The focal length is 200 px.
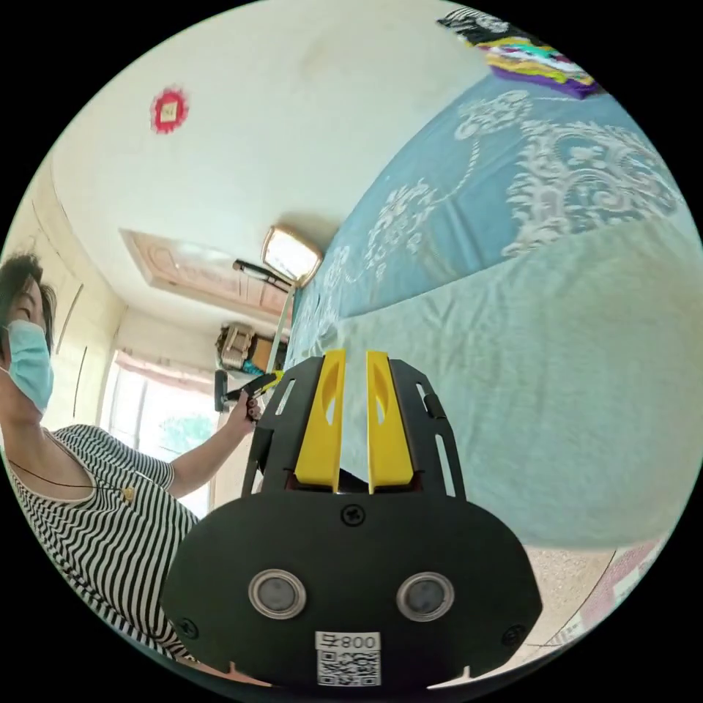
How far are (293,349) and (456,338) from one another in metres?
0.868

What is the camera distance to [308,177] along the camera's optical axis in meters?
0.602

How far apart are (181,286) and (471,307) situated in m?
2.447

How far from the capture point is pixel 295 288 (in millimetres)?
1196

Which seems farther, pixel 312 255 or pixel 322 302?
pixel 312 255

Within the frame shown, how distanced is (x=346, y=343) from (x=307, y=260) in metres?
0.797

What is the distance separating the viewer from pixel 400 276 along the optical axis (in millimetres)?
319

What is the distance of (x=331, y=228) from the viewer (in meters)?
0.847

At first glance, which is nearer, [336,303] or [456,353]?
[456,353]

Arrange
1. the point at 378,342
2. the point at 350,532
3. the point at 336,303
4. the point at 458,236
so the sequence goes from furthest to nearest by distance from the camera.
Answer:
1. the point at 336,303
2. the point at 378,342
3. the point at 458,236
4. the point at 350,532

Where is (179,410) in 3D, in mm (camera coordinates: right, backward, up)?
(-2520, -2270, -732)

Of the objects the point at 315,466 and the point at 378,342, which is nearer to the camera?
the point at 315,466

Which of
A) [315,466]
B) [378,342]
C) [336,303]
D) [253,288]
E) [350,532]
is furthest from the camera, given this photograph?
[253,288]

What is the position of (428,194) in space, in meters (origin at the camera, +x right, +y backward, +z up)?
(0.142, -0.297, 0.311)

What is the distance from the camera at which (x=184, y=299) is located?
1.672 metres

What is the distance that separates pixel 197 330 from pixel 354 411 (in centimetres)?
309.0

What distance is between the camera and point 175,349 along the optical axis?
2.216m

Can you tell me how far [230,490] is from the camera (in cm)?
225.6

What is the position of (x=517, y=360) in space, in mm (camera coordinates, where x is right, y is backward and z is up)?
(128, -130, -1)

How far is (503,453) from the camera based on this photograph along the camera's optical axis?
118mm

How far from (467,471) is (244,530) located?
0.163 m

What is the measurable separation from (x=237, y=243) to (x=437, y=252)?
3.935 ft

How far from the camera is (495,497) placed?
10.9cm
